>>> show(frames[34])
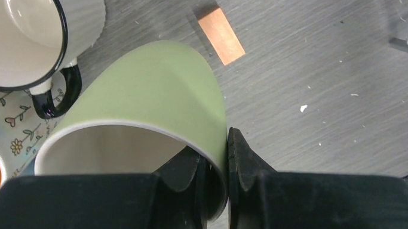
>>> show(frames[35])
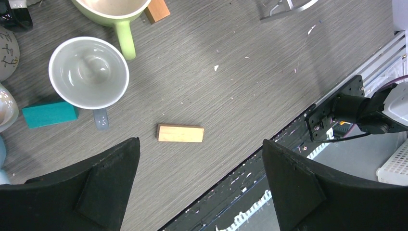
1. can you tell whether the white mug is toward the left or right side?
Left.
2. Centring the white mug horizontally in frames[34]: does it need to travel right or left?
Right.
